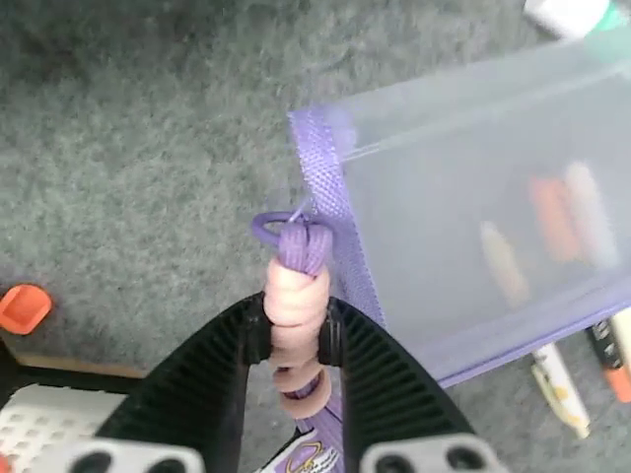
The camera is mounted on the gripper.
Question: Tell me the distance from the viewpoint to pixel 45,48. Use inches. A rough figure will do.
Answer: It's roughly 6 inches from the lens.

Question: Locate the translucent purple-edged plastic pouch and estimate the distance from the camera (inches).
Answer: 463,188, 8 inches

